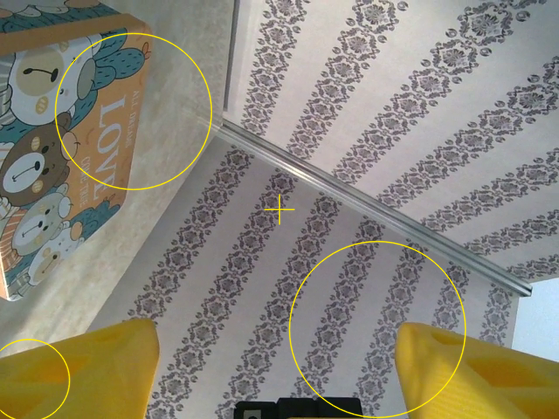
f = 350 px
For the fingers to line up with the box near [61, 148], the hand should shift 12.4 centimetres left.
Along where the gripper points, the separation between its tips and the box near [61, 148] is 12.3 centimetres.
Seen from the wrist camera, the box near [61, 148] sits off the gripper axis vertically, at 1.9 centimetres up.
